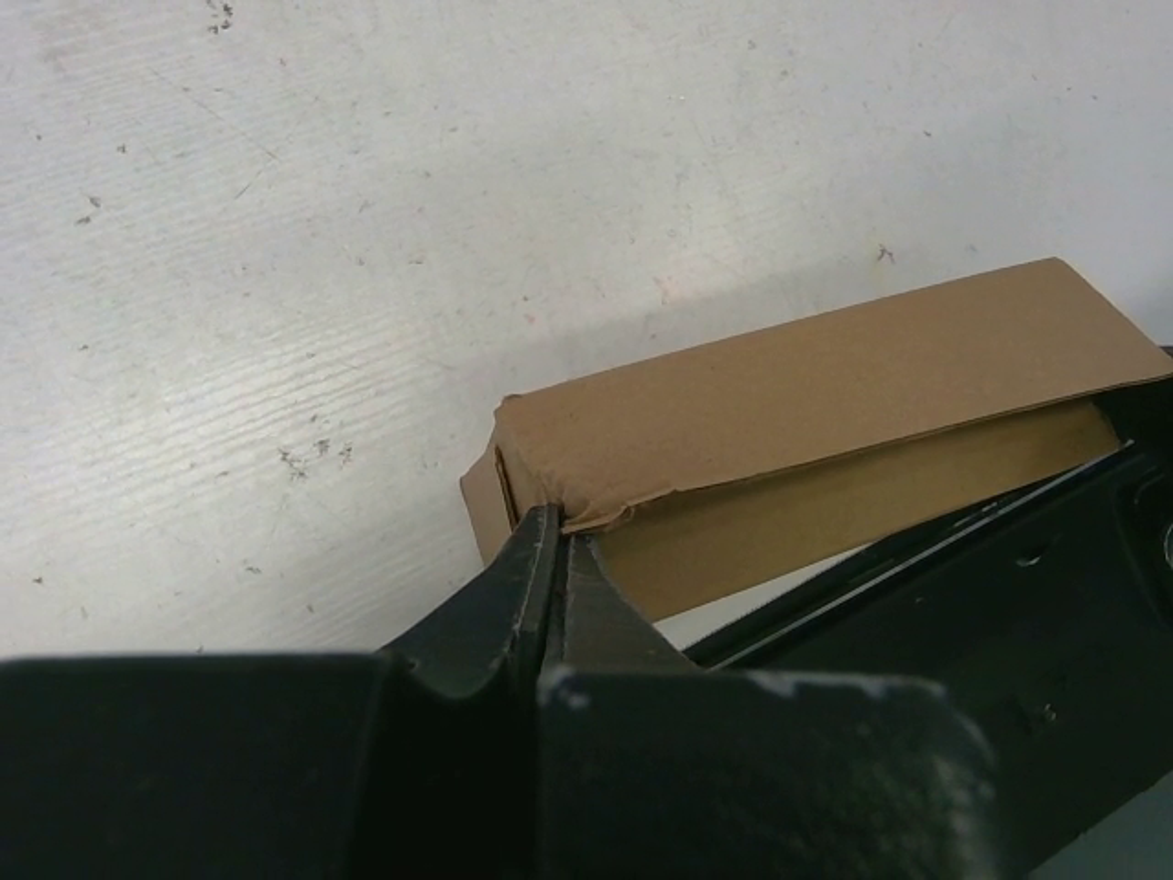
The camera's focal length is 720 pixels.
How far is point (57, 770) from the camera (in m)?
0.030
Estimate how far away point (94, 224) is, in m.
0.225
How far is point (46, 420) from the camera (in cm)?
21.8
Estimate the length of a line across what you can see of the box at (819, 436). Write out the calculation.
Physical size: about 6.4 cm
Edge pixels: (789, 323), (850, 547)
Size in pixels = sqrt((850 - 789)^2 + (547 - 323)^2) = 232 px
